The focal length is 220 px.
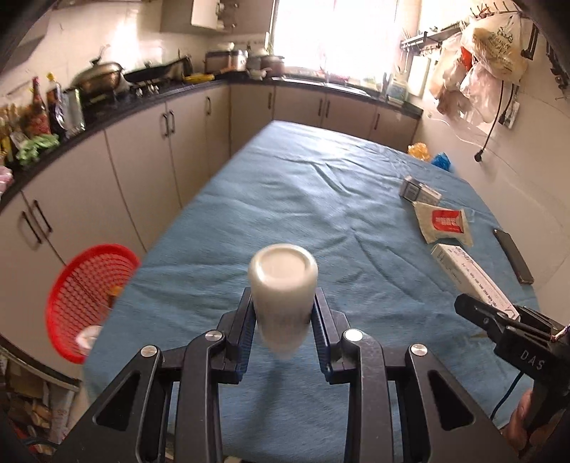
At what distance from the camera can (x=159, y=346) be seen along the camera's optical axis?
14.2cm

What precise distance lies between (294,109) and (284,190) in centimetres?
137.4

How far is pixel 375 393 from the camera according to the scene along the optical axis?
47 mm

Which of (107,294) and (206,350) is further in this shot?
(107,294)

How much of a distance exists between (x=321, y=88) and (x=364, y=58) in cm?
73.1

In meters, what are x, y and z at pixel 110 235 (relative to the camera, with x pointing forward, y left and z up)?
(0.704, 0.724, 0.004)

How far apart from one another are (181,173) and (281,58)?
1301mm

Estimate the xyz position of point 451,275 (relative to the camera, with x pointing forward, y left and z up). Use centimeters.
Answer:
(15.8, -15.6, -3.6)

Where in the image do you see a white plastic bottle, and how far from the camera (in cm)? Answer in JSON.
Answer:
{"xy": [283, 285], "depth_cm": 8.4}

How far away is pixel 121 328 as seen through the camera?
143mm

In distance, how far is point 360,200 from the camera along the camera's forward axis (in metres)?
0.33

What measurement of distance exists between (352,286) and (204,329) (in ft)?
0.48

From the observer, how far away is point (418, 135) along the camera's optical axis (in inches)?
48.31

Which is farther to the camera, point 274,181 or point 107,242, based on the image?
point 107,242

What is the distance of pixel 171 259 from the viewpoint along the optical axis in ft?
0.68

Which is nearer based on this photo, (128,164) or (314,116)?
(128,164)

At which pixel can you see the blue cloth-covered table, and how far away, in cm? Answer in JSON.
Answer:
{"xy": [321, 185], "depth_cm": 34.6}

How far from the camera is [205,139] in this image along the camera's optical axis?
1.30 metres

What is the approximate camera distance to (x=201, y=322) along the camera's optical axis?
165mm

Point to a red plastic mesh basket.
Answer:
[88, 295]
